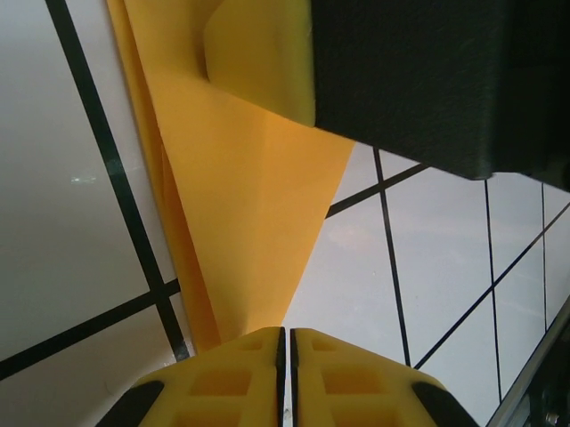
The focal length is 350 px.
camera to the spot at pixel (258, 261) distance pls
Estimated at 0.114 meters.
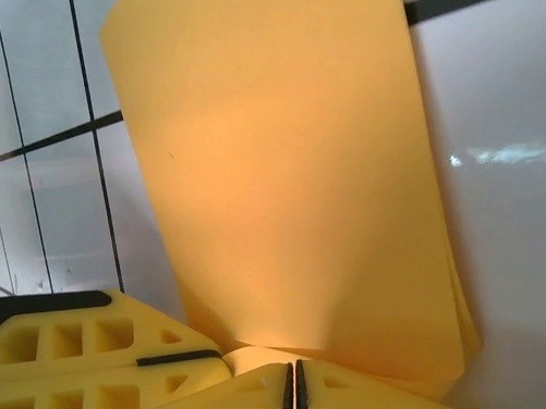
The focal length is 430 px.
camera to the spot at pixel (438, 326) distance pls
Estimated at 0.076 meters.
